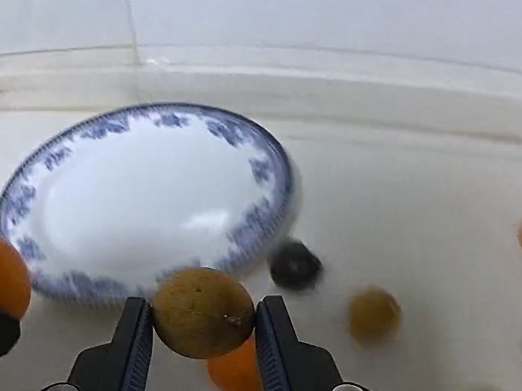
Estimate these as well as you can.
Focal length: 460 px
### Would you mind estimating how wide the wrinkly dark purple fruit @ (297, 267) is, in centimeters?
About 2.9 cm.

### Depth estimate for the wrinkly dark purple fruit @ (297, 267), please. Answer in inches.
Roughly 9.8 in.

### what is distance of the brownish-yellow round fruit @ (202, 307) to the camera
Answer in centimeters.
11.7 cm from the camera.

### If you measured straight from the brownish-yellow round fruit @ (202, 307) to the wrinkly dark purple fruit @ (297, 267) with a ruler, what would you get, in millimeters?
Roughly 142 mm in a straight line.

